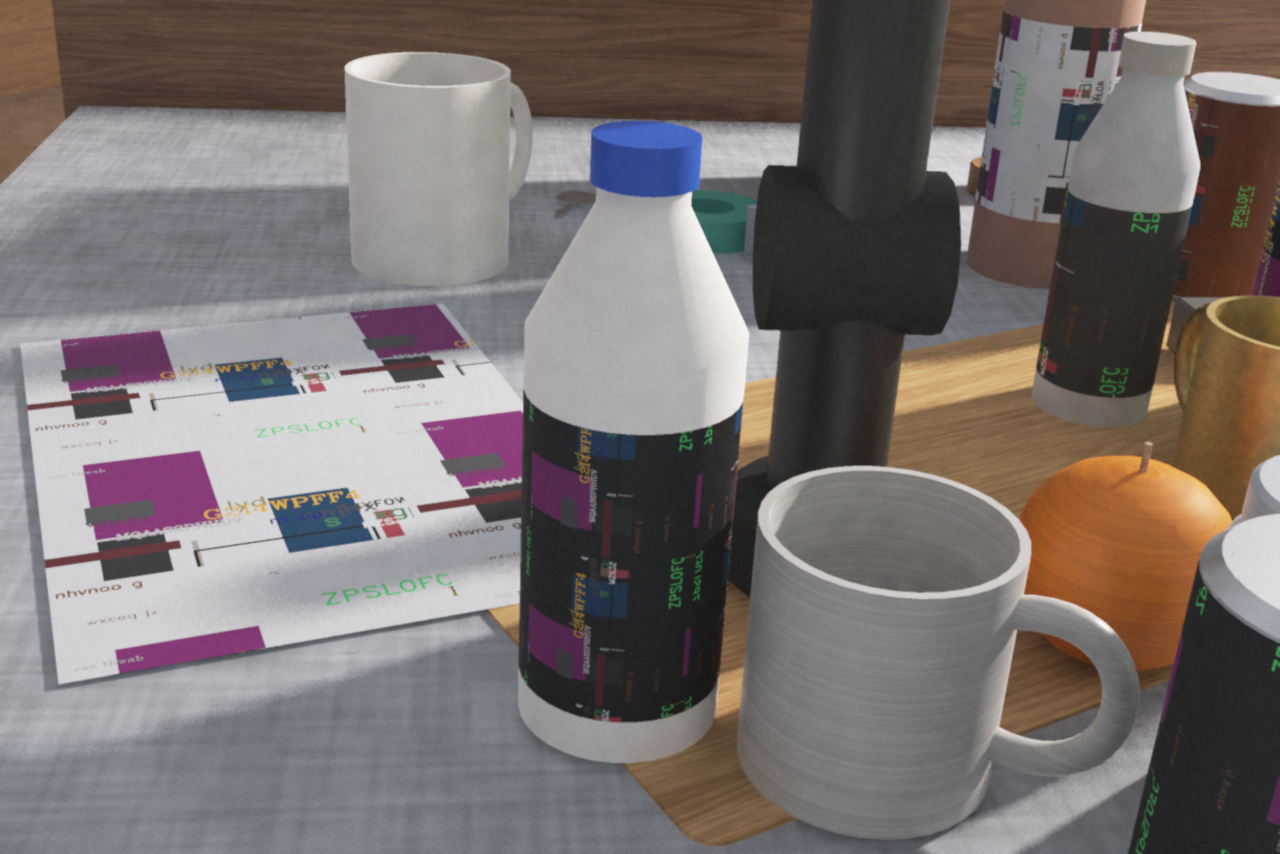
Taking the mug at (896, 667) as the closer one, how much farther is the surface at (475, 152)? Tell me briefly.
40.2cm more distance.
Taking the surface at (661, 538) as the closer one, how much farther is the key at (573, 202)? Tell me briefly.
55.1cm more distance.
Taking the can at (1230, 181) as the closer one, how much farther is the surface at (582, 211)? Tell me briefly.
14.9cm more distance.
